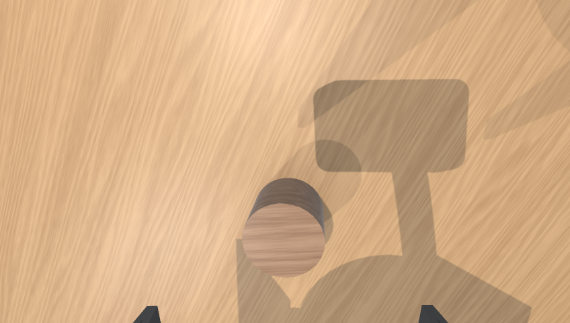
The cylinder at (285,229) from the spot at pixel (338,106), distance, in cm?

Looks like 6.8 centimetres.

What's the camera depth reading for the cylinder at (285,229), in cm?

The depth is 15.4 centimetres.

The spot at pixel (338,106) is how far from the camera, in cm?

I'd estimate 16.9 centimetres.

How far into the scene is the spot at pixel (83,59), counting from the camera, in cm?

That's 17.4 centimetres.

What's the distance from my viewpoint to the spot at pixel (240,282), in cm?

I'd say 20.6 centimetres.

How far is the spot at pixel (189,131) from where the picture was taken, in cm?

Roughly 18.1 centimetres from the viewpoint.

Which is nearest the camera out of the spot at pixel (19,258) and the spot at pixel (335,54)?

the spot at pixel (335,54)

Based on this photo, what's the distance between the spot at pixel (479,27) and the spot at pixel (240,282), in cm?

About 19.0 centimetres, straight-line.

